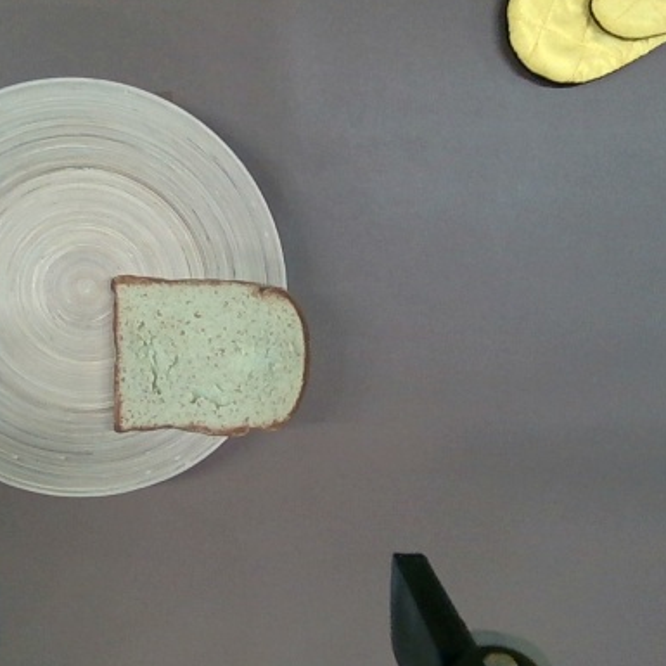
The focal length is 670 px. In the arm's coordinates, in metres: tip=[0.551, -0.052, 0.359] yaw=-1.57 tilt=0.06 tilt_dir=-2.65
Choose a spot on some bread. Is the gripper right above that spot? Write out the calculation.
Bread: at (208, 350)
Where the gripper would land: (211, 340)
Gap right in the picture ~ -0.003 m
Gap up in the picture ~ -0.007 m
Picture right, in the arm's axes = (cos(yaw), sin(yaw)) = (cos(-1.57), sin(-1.57)) = (0.001, -1.000)
Picture up, in the arm's axes = (-sin(yaw), cos(yaw)) = (1.000, 0.001)
Move = gap right * picture right + gap up * picture up = -0.003 * (0.001, -1.000) + (-0.007) * (1.000, 0.001) = (-0.007, 0.003) m
Goal = tip + move = (0.551, -0.052) + (-0.007, 0.003) = (0.544, -0.049) m
Distance to move = sqrt((-0.007)**2 + 0.003**2) = 0.008 m
Lined up (within 0.02 m)? 0.008 < 0.02, so yes
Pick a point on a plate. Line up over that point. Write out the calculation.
Plate: at (54, 187)
Where the gripper would land: (211, 340)
Gap right in the picture ~ -0.114 m
Gap up in the picture ~ 0.110 m
Picture right, in the arm's axes = (cos(yaw), sin(yaw)) = (cos(-1.57), sin(-1.57)) = (0.001, -1.000)
Picture up, in the arm's axes = (-sin(yaw), cos(yaw)) = (1.000, 0.001)
Move = gap right * picture right + gap up * picture up = -0.114 * (0.001, -1.000) + 0.110 * (1.000, 0.001) = (0.110, 0.114) m
Goal = tip + move = (0.551, -0.052) + (0.110, 0.114) = (0.661, 0.062) m
Distance to move = sqrt(0.110**2 + 0.114**2) = 0.158 m
Lined up already (within 0.02 m)? 0.158 >= 0.02, so no
